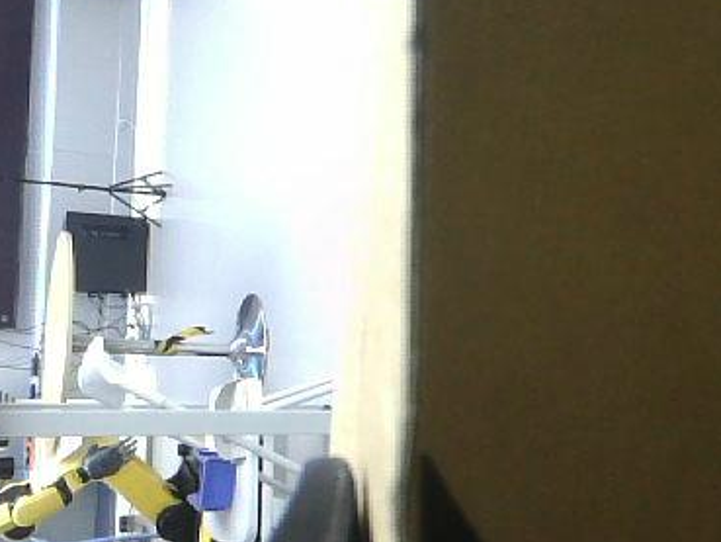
<question>What's the range from the camera to the spot at pixel (169, 196)? A rough figure will do.</question>
<answer>around 5.2m</answer>
<question>how far away is the spot at pixel (169, 112) from the camera in this shot
A rough figure will do.</question>
<answer>around 5.3m</answer>
<question>Along the viewing direction, how far away is the spot at pixel (49, 112)? A rough figure will do.</question>
<answer>around 5.4m</answer>
<question>is the spot at pixel (233, 157) more distant from the lens than the spot at pixel (352, 484)
Return a boolean.</question>
<answer>true</answer>
<question>Find the distance between the spot at pixel (251, 290) and the spot at pixel (49, 112). A rough figure will do.</question>
<answer>around 2.3m</answer>
